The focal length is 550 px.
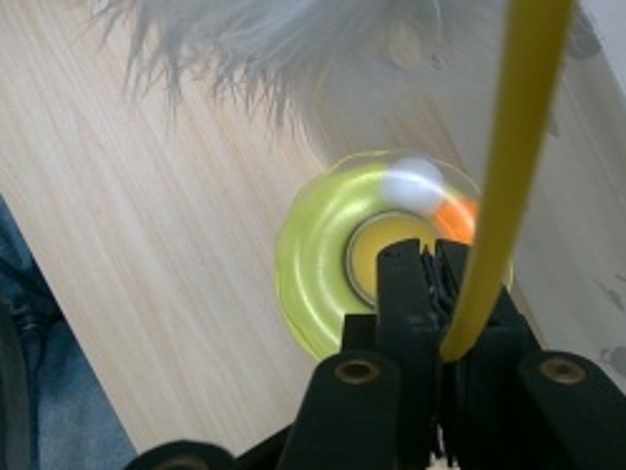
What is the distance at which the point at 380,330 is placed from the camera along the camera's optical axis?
0.084 metres

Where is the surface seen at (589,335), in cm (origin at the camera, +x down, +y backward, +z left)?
(5.2, -26.5, -14.3)

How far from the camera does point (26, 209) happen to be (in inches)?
14.93

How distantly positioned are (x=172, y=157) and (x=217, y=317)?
110mm

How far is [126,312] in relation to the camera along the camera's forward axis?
37.3cm

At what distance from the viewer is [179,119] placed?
0.373m

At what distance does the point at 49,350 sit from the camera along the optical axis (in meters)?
0.441

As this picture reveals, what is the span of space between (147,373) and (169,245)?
86 millimetres

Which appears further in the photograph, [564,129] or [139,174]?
[139,174]

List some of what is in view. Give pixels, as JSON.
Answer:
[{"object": "thin yellow rod", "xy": [519, 139]}, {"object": "disc", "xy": [318, 262]}]

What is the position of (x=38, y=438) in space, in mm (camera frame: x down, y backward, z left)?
(138, -389, 184)

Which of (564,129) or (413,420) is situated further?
(564,129)

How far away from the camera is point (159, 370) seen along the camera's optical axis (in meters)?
0.371

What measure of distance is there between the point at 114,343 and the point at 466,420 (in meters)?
0.334

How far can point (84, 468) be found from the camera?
0.392 metres

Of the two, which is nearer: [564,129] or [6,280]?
[564,129]

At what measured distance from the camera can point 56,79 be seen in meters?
0.379

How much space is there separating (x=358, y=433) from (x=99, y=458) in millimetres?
389
